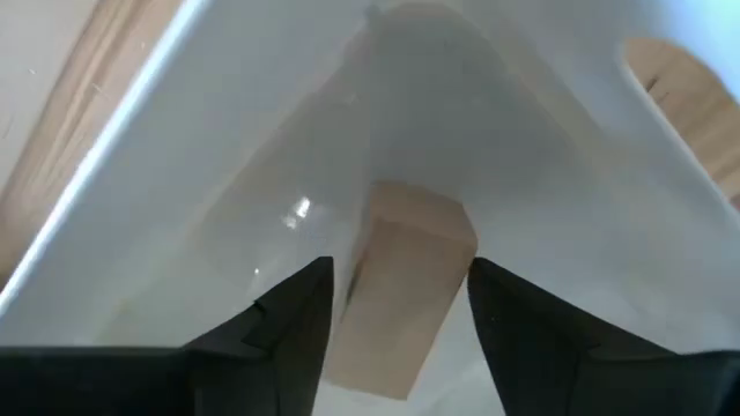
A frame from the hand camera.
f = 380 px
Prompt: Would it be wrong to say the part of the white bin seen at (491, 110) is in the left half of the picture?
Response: Yes.

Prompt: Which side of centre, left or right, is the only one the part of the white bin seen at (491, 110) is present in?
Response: Right.

